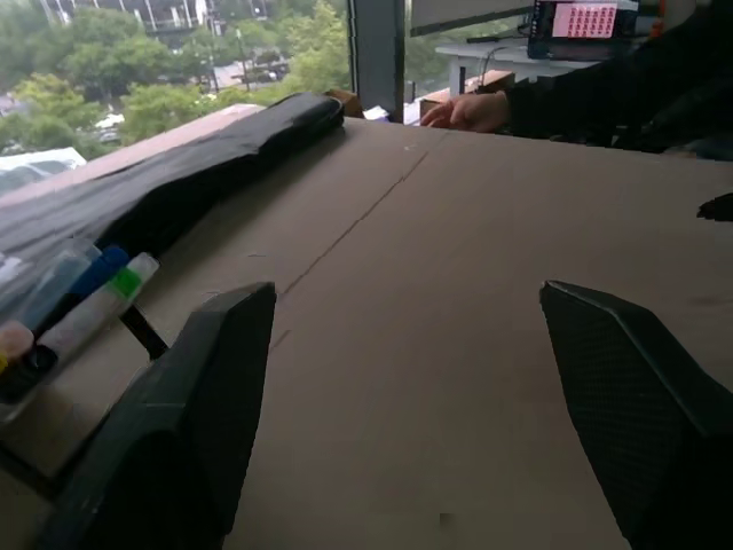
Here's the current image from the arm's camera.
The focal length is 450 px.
The camera is separated from pixel 477,109 by 27.2 inches.
Of pixel 167,244 and pixel 213,303, the one in front from the camera's view is pixel 213,303.
From the viewpoint of this photo, pixel 460,525 is 6.7 inches away.
The camera depth at pixel 652,342 is 2.7 inches.
From where the picture was taken, pixel 573,345 is about 3.5 inches away.
